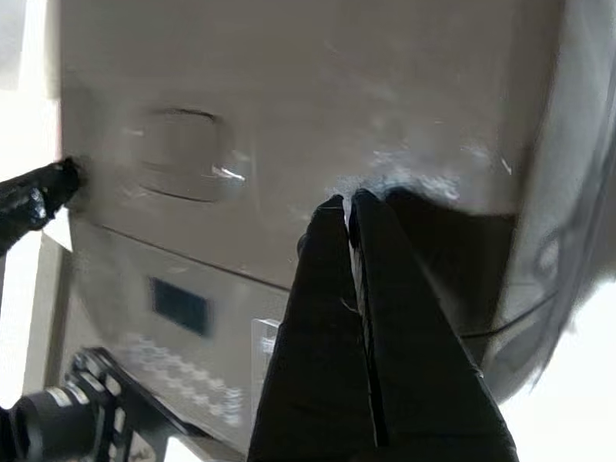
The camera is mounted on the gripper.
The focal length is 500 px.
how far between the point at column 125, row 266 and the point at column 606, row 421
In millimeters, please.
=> Somewhere around 259 mm.
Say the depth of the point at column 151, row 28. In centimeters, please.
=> Around 21 cm.
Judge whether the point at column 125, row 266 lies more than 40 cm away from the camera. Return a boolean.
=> False
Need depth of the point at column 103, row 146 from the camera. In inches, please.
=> The point at column 103, row 146 sits about 9 in away.
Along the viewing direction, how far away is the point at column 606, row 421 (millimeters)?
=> About 261 mm.
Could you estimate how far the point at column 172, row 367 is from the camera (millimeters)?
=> 215 mm from the camera.
